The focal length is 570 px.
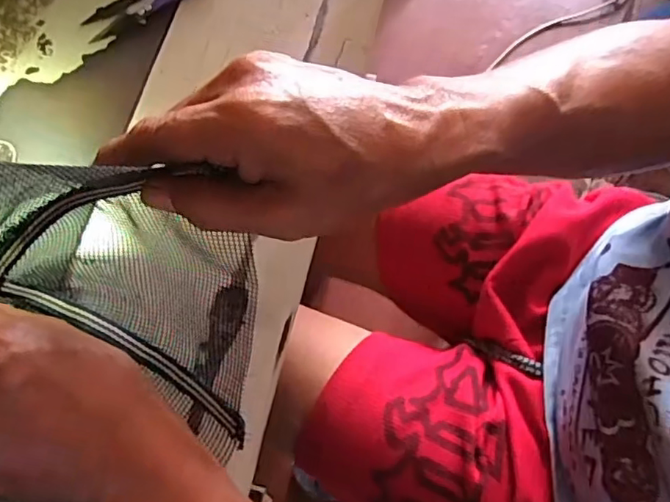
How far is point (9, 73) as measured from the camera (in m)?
0.343

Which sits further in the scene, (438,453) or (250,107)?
(438,453)

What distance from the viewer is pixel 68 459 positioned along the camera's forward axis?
0.215 metres

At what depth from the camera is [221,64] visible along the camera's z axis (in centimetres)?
35.2

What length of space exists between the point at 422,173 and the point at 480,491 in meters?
0.251

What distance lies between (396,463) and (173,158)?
0.284m

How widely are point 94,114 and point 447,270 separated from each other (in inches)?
11.94

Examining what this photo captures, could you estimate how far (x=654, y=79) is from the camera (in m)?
0.290

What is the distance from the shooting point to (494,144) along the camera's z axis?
0.780 feet

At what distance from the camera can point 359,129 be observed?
20.7cm

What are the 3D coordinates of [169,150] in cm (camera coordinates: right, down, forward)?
(-6.2, -3.8, 20.6)

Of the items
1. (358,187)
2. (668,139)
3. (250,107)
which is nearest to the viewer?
(250,107)

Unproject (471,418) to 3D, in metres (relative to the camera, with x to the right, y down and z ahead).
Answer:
(0.091, 0.113, 0.413)

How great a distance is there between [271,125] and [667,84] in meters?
0.215

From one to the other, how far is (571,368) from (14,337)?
32.4cm

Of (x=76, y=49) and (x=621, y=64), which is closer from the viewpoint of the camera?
(x=621, y=64)

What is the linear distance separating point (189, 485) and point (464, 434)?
239mm

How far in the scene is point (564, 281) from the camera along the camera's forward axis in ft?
1.486

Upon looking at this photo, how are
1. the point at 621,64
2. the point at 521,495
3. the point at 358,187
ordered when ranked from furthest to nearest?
the point at 521,495
the point at 621,64
the point at 358,187

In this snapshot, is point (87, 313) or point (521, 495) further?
point (521, 495)

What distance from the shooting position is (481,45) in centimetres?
126.3

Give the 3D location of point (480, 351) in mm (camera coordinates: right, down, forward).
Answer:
(112, 77, 469)

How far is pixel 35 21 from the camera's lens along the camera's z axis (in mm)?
355
